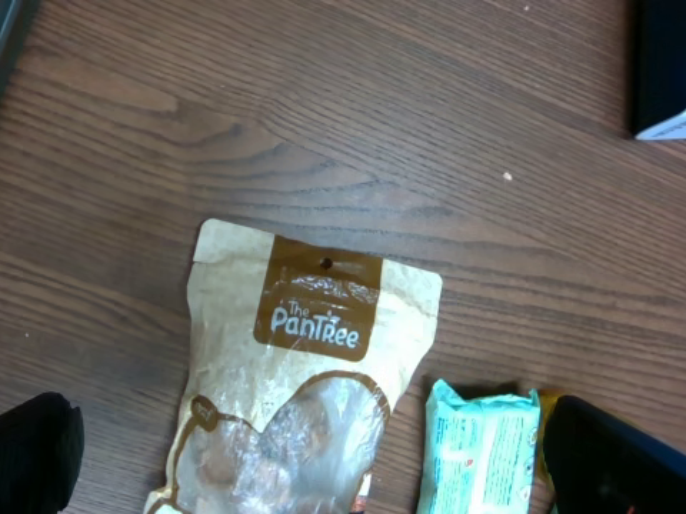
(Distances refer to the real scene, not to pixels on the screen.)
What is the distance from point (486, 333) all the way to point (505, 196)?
0.308ft

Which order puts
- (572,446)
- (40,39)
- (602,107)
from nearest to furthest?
(572,446) → (40,39) → (602,107)

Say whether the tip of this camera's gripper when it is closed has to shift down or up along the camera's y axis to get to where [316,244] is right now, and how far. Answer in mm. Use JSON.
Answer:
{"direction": "up", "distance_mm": 42}

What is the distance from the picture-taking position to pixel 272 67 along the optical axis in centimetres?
28.4

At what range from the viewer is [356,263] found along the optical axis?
28.9 cm

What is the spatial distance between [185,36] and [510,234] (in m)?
0.246

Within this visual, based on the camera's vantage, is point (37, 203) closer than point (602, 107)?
Yes

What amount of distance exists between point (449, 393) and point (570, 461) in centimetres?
21.8

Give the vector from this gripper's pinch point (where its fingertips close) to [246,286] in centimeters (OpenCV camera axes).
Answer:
(-4.6, -1.7, 17.0)

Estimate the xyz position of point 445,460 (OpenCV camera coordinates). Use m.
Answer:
(0.064, 0.129, 0.299)

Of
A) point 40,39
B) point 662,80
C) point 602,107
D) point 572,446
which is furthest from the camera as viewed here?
point 602,107

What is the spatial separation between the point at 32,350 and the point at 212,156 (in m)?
0.161

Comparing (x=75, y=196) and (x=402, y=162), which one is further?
(x=402, y=162)

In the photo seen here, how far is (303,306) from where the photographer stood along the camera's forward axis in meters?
0.268

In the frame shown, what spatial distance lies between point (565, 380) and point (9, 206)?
0.383 m

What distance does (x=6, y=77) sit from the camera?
0.815 feet

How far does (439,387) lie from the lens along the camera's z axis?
0.993 ft

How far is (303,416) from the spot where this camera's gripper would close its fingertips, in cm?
18.5

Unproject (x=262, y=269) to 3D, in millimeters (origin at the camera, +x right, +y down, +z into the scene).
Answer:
(-48, 7, 269)

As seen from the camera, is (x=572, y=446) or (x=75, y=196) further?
(x=75, y=196)

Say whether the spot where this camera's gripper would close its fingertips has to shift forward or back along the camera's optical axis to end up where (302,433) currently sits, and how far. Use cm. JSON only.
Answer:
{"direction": "forward", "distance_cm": 17.6}

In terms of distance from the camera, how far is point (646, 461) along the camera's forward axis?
7.2 centimetres

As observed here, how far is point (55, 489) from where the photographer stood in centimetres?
8.3

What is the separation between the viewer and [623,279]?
1.142ft

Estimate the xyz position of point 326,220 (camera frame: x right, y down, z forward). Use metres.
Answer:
(-0.011, -0.023, 0.297)

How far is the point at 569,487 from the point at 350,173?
9.18 inches

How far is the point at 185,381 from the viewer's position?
28.4 centimetres
